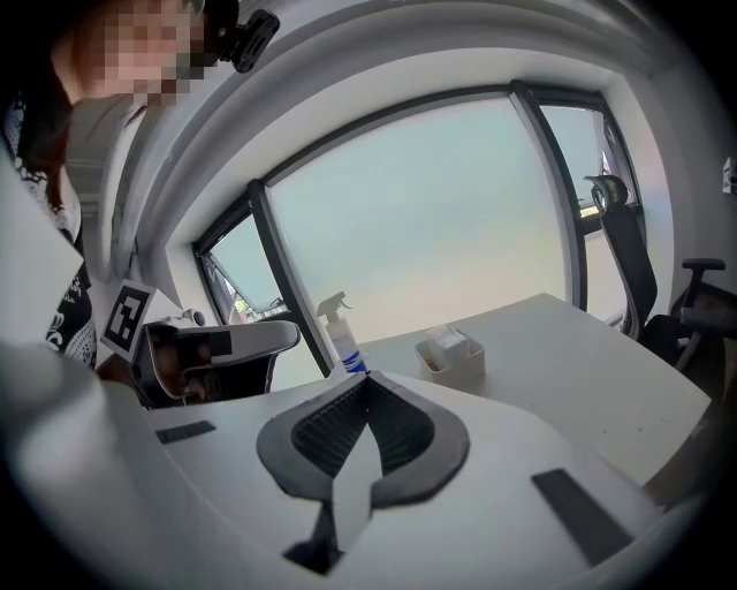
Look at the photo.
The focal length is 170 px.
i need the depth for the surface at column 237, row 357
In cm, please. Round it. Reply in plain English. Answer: From the viewpoint of this photo, the surface at column 237, row 357 is 11cm away.
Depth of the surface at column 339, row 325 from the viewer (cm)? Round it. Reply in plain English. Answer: The depth of the surface at column 339, row 325 is 43cm.
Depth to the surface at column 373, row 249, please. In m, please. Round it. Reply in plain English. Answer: From the lens, the surface at column 373, row 249 is about 0.91m away.
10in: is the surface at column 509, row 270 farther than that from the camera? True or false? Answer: true
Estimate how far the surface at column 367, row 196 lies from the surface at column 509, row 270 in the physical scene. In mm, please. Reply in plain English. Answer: The real-world distance between the surface at column 509, row 270 and the surface at column 367, row 196 is approximately 852mm.
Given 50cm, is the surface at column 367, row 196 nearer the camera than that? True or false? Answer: false
